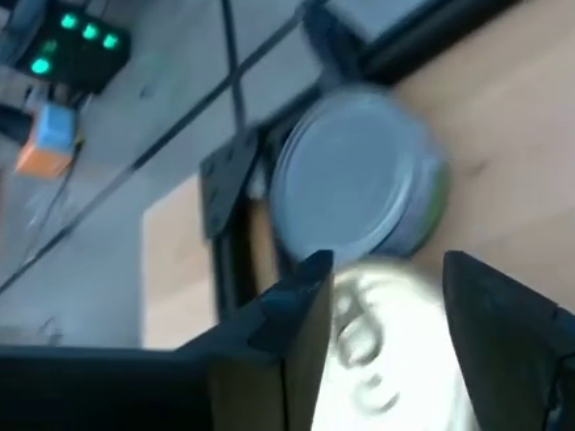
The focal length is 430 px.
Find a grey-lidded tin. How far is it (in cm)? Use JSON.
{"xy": [350, 181], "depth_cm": 19.0}
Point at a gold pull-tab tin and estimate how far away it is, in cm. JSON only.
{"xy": [376, 340], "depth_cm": 16.3}
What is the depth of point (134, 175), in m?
1.316
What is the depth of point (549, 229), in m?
0.167
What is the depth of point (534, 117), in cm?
18.0
